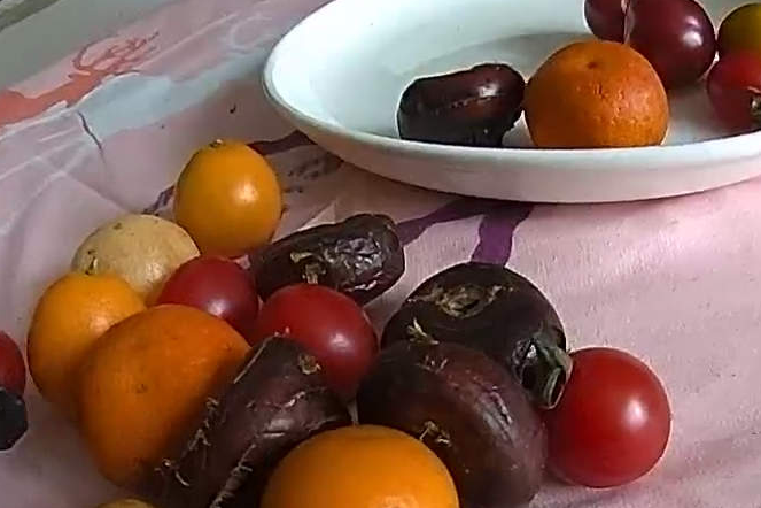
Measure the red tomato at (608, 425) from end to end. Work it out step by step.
True span: about 2.8 cm
Edge pixels: (608, 348), (608, 486)
Apparent span = 486 - 348 = 138 px
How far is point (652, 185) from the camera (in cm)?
18.7
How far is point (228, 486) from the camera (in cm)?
12.9
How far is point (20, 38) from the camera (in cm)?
115.7
